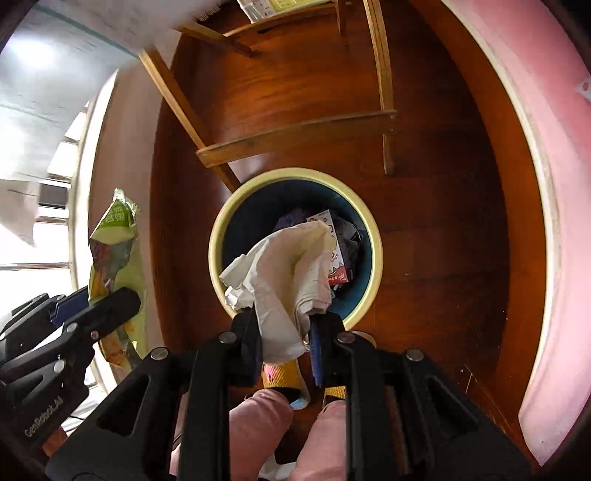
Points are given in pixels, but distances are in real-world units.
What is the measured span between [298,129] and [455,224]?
1.363 ft

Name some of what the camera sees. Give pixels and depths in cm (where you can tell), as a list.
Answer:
- bin [373, 237]
- small carton [334, 241]
- wooden floor [443, 222]: 44.6 cm

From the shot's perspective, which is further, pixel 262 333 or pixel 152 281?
pixel 152 281

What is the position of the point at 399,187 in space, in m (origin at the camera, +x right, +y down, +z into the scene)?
(0.256, -0.104, 0.485)

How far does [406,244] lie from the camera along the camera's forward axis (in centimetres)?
47.3

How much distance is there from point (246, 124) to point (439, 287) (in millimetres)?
681

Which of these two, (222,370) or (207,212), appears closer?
(222,370)

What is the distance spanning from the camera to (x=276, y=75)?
60.0 cm

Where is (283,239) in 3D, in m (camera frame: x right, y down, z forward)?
(-0.003, 0.004, 0.115)

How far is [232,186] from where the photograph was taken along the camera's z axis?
1.901 feet

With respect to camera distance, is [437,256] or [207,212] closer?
[437,256]

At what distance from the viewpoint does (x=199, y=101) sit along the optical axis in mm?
683

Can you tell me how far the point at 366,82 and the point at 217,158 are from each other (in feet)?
1.51

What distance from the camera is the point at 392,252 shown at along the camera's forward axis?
483 mm

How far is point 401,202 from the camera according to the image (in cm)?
48.2

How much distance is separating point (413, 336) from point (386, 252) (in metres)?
0.22

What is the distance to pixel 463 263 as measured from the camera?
1.393 feet

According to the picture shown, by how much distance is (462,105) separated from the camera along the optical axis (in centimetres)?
42.6
